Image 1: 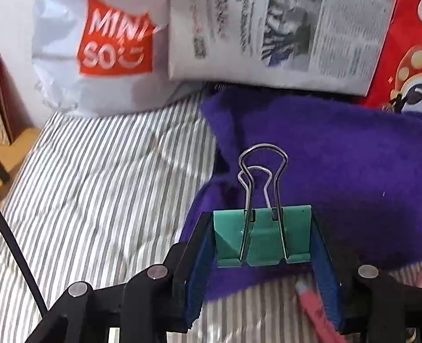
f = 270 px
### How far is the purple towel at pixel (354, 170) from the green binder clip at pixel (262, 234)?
About 23.6 cm

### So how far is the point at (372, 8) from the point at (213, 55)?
About 19.9 cm

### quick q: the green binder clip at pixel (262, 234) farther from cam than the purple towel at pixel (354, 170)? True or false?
False

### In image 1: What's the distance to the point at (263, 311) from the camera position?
About 20.1 cm

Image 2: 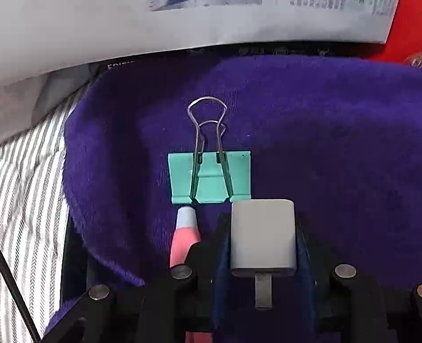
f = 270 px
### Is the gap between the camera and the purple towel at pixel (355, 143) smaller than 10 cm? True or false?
False

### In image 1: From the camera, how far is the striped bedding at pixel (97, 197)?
About 26.7 cm

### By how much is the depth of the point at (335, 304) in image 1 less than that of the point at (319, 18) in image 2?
6.2 cm

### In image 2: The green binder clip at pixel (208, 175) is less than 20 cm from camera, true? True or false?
True

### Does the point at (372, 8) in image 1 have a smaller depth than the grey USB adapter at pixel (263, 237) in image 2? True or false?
False

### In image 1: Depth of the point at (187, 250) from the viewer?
About 9.1 cm

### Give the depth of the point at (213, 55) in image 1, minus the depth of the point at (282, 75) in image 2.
7.8 cm

